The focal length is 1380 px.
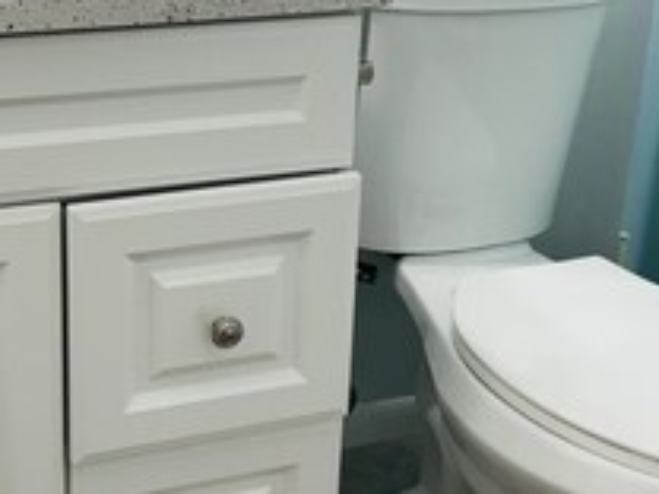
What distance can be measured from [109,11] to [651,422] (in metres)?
0.70

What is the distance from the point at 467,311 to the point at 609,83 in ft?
2.15

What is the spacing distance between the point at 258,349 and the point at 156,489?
0.59ft

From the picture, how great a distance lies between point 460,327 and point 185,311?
14.5 inches

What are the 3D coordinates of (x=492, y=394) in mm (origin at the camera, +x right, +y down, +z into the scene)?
(176, 159, 1531)

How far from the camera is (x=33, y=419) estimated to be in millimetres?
1333

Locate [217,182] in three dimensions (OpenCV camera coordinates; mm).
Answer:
(-109, -63, 1333)

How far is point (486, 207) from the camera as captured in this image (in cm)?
177

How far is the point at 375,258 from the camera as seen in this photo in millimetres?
1970

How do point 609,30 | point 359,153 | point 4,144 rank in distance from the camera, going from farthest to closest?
point 609,30
point 359,153
point 4,144

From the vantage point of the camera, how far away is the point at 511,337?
1.56 m

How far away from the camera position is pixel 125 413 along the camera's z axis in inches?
53.9

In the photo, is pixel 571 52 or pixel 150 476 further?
pixel 571 52

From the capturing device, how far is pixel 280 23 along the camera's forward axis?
1.29 metres

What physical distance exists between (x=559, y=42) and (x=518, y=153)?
15 centimetres

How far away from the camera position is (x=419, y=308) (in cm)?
171

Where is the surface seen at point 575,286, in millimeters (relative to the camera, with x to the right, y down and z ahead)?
(293, 46, 1683)

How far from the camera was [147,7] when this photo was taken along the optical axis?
1.21 m

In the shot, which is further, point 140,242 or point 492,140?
point 492,140

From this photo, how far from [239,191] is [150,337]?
169 mm

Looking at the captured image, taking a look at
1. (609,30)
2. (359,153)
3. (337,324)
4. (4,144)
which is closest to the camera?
(4,144)

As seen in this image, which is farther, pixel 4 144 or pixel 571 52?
pixel 571 52

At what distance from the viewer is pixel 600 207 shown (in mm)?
2203
